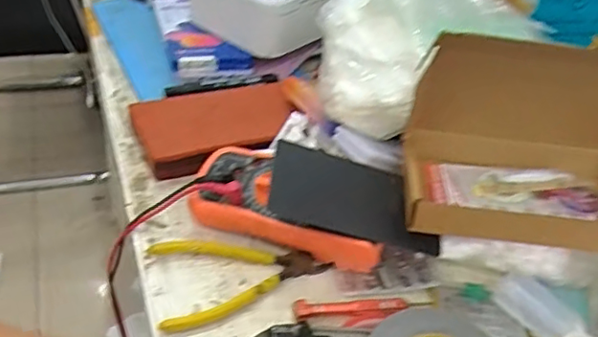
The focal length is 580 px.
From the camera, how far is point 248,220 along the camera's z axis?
52.6cm

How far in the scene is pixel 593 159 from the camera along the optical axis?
52.7cm

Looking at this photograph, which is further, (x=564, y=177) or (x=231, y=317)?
(x=564, y=177)

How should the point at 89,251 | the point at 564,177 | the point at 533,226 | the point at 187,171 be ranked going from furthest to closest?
the point at 89,251 → the point at 187,171 → the point at 564,177 → the point at 533,226

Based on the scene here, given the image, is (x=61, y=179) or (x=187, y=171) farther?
(x=61, y=179)

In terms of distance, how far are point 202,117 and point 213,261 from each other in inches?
7.48

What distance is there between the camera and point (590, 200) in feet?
1.599

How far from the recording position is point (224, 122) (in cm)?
65.7

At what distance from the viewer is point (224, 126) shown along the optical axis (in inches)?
25.38

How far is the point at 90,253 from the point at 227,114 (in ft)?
3.614

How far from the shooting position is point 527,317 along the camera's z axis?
1.595ft

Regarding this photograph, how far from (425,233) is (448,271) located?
0.079m

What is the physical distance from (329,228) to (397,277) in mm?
84

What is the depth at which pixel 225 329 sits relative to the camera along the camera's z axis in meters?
0.465

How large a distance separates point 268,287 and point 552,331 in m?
0.242

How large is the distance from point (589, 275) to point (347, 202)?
236 millimetres

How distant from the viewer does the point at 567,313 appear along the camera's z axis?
47.6 cm

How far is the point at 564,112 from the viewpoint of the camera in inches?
19.31

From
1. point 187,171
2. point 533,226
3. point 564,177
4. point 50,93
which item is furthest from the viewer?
point 50,93

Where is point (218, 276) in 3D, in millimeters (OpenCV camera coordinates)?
(-69, 93, 507)

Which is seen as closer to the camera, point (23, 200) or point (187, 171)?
point (187, 171)

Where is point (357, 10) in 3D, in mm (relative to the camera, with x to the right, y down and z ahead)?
(63, -170, 619)

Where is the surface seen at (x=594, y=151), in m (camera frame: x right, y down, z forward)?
(0.273, -0.015, 0.522)
